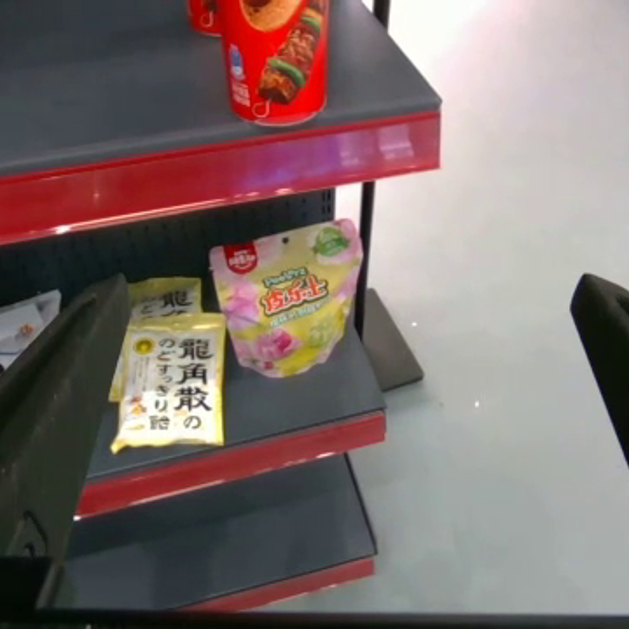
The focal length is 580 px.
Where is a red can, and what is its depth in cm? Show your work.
Position in the image: (276, 28)
Edges: (226, 62), (325, 62)
Span in pixels = 325 - 226 = 99 px
Actual span: about 6.4 cm
Depth = focal length * actual span / span in pixels = 580 * 6.4 / 99 = 37.5 cm
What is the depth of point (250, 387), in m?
0.776
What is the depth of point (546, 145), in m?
2.022
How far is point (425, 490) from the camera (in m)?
1.276
